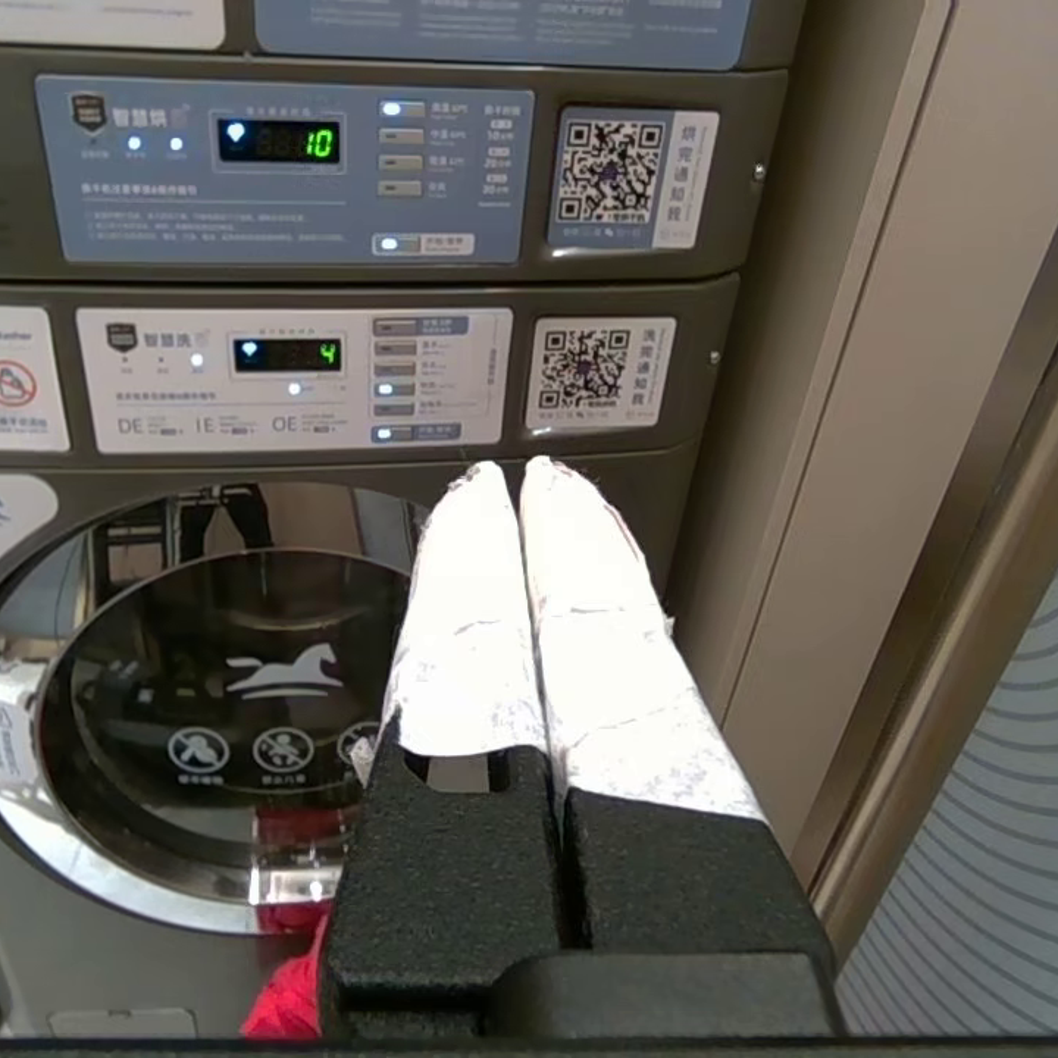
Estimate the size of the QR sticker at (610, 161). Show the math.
Actual size ≈ 6.0 cm
Endpoints: (608, 221), (613, 120)
Apparent size = √((613 - 608)² + (221 - 120)²) = 101 px
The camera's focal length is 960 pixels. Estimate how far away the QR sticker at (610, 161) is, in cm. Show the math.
Depth = focal length × actual size / apparent size = 960 × 6.0 / 101 = 57.0 cm
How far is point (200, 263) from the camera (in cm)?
58.3
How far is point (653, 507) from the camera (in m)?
0.77
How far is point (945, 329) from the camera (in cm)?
65.2
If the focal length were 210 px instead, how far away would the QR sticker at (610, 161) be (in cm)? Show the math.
Depth = focal length × actual size / apparent size = 210 × 6.0 / 101 = 12.5 cm
